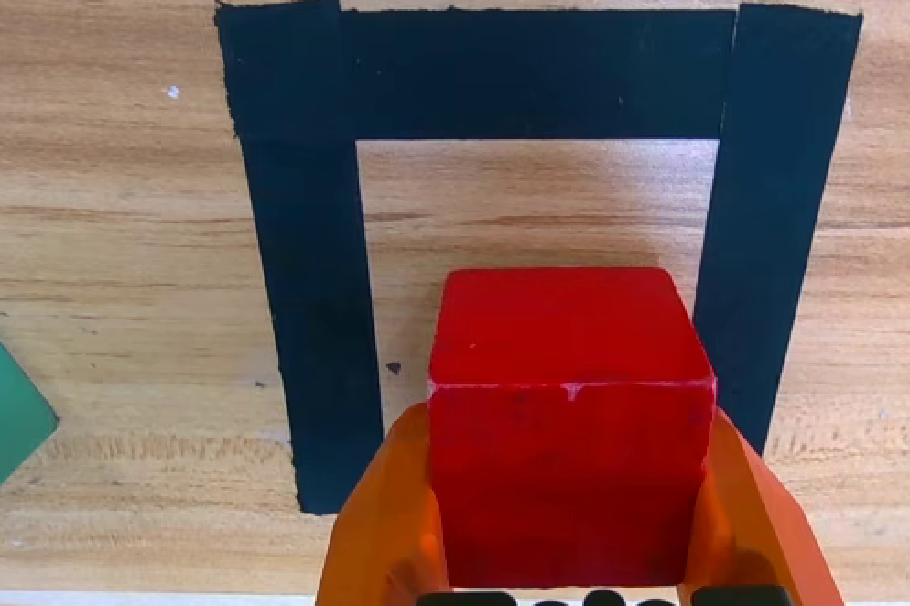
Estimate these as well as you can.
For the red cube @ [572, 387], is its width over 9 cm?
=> no
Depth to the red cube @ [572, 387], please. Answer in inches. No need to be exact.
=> I'd say 4 in.
